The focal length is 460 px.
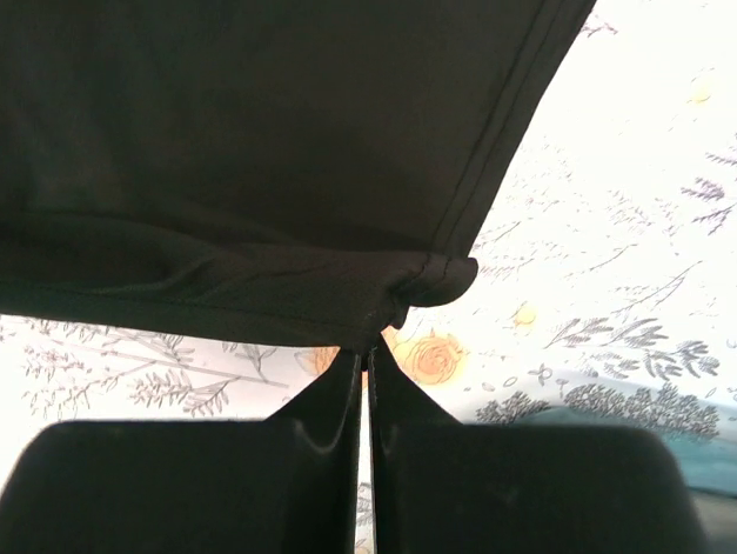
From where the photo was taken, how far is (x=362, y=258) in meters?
0.198

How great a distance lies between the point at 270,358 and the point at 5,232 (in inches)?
4.80

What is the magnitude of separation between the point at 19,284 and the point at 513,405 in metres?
0.238

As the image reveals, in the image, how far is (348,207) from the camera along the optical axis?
20.5 centimetres

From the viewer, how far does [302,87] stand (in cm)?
18.9

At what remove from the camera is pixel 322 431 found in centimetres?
7.2

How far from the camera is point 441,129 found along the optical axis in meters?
0.200

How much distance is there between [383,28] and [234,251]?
109 mm

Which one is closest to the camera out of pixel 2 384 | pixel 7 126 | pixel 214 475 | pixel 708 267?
pixel 214 475

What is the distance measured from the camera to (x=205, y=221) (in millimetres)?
197

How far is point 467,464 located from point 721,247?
26.8cm

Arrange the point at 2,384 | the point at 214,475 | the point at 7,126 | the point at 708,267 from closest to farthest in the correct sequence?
the point at 214,475 < the point at 7,126 < the point at 2,384 < the point at 708,267

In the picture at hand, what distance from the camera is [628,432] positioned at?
0.034 metres

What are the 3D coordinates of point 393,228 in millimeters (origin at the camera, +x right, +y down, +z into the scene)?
(11, -22, 209)

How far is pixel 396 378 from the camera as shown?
103 mm

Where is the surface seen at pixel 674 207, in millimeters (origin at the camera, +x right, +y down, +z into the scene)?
(151, -34, 225)

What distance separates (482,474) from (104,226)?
0.663 feet

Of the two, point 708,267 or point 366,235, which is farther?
point 708,267

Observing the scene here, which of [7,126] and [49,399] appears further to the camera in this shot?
[49,399]

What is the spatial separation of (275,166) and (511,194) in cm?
10.8

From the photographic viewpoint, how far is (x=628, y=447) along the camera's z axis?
3.3 centimetres

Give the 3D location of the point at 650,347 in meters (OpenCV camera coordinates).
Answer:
(0.152, 0.038, 0.246)
